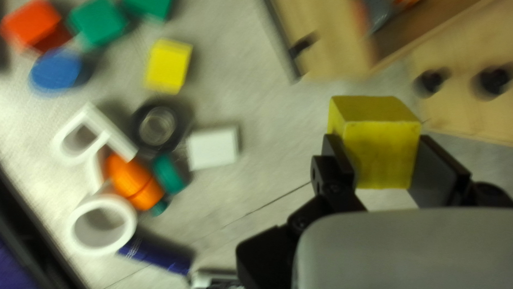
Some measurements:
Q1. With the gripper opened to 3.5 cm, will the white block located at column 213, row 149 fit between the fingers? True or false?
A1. False

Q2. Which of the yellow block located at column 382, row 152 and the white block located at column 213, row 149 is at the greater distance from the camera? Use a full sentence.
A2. Of the two, the yellow block located at column 382, row 152 and the white block located at column 213, row 149, the farther is the white block.

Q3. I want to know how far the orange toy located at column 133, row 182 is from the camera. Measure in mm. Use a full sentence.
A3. The orange toy located at column 133, row 182 appears at a camera distance of 305 mm.

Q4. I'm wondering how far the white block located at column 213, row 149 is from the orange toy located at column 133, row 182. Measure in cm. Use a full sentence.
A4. The real-world distance between the orange toy located at column 133, row 182 and the white block located at column 213, row 149 is approximately 9.2 cm.

